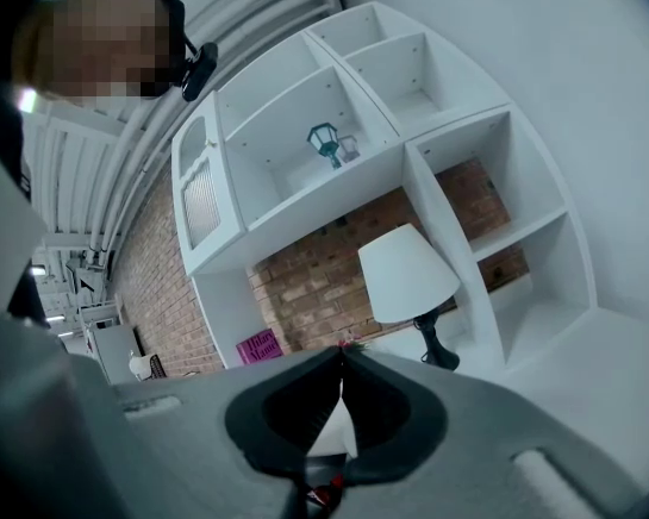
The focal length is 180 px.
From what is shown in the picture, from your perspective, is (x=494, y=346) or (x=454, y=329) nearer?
(x=494, y=346)

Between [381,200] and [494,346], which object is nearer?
[494,346]

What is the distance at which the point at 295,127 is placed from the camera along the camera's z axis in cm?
52.0

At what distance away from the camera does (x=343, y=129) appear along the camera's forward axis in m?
0.567

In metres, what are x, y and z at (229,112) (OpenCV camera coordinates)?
(-0.388, -0.569, 0.544)

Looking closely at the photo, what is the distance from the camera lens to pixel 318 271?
70.5cm

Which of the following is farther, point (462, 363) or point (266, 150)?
point (266, 150)

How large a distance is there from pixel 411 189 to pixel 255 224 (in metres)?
0.405

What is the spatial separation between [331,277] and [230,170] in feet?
1.627

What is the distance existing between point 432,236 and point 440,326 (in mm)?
279

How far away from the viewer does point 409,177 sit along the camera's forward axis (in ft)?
1.246

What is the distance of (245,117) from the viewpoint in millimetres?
651

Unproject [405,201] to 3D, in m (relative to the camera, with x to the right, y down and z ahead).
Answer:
(0.285, -0.205, 0.576)

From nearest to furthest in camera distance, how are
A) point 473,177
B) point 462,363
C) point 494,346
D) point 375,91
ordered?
1. point 494,346
2. point 462,363
3. point 375,91
4. point 473,177

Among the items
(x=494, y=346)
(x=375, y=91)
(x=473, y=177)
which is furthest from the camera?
(x=473, y=177)

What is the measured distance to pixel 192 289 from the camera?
1030 millimetres

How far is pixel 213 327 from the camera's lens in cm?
51.9

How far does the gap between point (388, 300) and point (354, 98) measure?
1.711ft

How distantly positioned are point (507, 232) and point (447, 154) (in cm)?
23.7

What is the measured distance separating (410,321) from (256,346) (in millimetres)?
557

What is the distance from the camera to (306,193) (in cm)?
36.5

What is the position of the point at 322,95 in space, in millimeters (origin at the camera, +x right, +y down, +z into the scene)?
(-18, -491, 424)

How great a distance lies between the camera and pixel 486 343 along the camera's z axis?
11.10 inches
